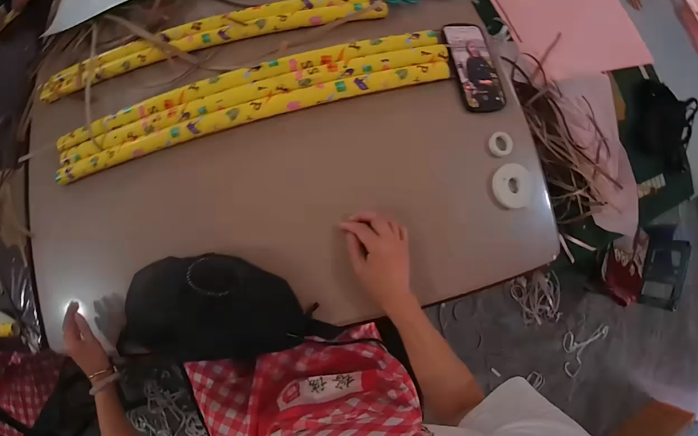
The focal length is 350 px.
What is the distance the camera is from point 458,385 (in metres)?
0.39

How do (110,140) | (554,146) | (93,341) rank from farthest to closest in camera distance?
1. (554,146)
2. (110,140)
3. (93,341)

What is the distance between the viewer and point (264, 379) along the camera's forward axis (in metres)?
0.54

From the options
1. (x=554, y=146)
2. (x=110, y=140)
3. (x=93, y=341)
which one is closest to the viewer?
(x=93, y=341)

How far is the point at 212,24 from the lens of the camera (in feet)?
1.59

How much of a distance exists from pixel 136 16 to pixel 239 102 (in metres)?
0.30

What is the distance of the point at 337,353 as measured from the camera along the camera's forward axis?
0.58 m

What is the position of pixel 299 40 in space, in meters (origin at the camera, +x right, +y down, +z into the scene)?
(-0.073, -0.282, 0.494)

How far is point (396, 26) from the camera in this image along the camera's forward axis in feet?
1.64

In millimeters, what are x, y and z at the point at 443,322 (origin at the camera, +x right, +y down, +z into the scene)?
(363, 396, 1234)

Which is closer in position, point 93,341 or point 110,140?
point 93,341

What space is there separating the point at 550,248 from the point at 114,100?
813 mm

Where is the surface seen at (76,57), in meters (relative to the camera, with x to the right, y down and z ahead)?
(-0.542, -0.324, 0.475)

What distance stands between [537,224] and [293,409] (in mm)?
474

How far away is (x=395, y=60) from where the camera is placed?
0.49 meters

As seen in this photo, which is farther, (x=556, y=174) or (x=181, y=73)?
(x=556, y=174)

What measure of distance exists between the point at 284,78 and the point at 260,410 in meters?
0.54

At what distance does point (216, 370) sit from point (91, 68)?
2.090ft

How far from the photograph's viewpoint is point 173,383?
3.810 feet

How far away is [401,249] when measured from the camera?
1.507 feet

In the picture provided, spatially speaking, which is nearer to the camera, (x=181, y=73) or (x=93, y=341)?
(x=93, y=341)

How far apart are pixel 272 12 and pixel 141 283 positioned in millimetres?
480

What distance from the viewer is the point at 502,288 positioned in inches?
47.65
